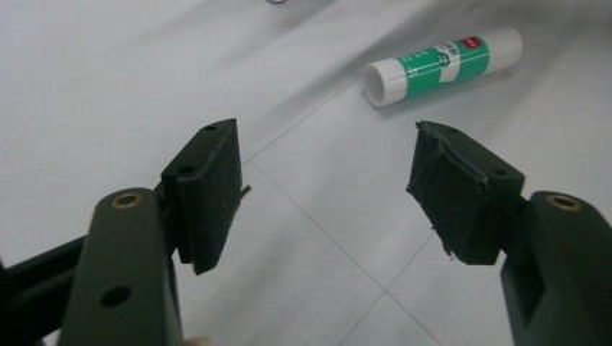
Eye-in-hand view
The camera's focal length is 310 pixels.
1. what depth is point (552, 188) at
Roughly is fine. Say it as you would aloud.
sixteen centimetres
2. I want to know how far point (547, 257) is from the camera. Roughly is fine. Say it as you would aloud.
six centimetres
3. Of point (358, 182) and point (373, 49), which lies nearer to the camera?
point (358, 182)
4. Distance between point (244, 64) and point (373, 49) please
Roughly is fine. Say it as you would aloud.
nine centimetres
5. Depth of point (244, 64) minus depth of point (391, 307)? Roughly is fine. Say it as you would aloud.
seven centimetres
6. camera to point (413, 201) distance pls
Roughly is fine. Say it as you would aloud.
sixteen centimetres
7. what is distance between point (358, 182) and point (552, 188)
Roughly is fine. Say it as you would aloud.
ten centimetres
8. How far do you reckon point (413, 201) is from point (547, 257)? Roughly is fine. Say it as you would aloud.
ten centimetres
